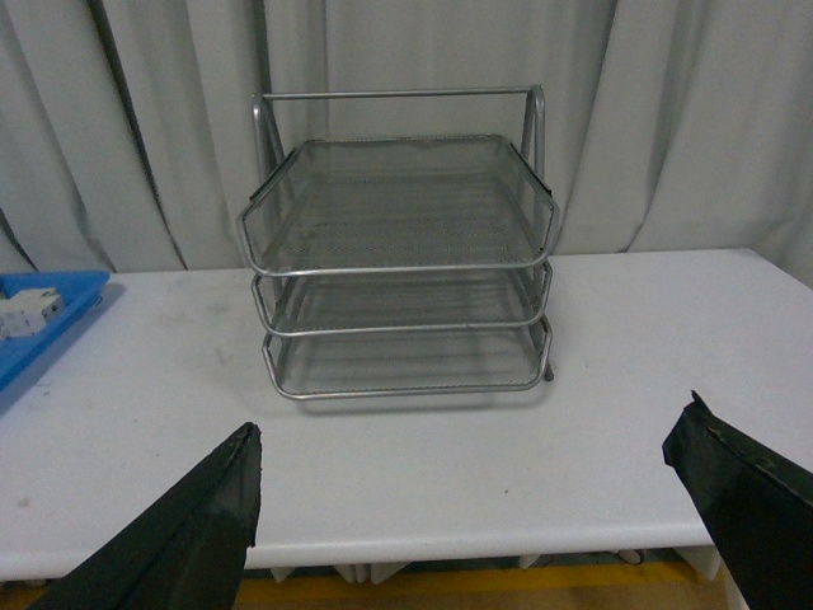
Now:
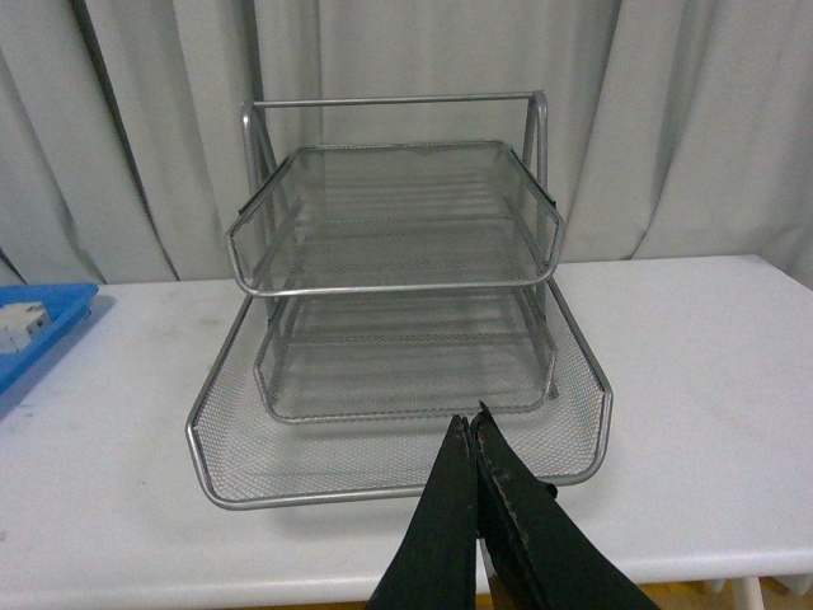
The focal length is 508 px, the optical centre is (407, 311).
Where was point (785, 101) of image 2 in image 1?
[776, 97]
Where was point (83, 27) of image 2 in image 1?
[98, 21]
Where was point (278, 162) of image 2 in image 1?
[286, 153]
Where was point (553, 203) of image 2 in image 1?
[549, 192]
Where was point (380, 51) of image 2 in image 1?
[385, 47]
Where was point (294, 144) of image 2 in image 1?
[300, 137]
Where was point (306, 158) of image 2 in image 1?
[313, 150]
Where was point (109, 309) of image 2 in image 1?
[120, 296]
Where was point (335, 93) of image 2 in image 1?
[341, 87]
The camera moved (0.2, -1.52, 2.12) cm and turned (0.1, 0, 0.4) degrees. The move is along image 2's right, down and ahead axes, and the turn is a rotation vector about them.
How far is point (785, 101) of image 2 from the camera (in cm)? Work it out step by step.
Same point in image 1: (776, 97)
Lens distortion: small
With the camera's turn undone = (776, 97) rotated by (-0.1, 0, -0.4) degrees = (774, 95)
Disparity in x = 774 − 785 = -11 px
Pixels from centre = 774 − 407 = 367 px
Depth = (focal length × move right − pixels from centre × move ahead) / disparity = (508 × 0.2 − 367 × 2.12) / (-11) = (101.6 − 778.04) / (-11) = -676.44 / (-11) = 61.5 cm
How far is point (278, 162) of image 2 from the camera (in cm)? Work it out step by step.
Same point in image 1: (286, 153)
Lens distortion: small
With the camera's turn undone = (286, 153) rotated by (-0.1, 0, -0.4) degrees = (285, 155)
Disparity in x = 285 − 278 = 7 px, too small to triangulate
Depth ≈ 63.0 cm
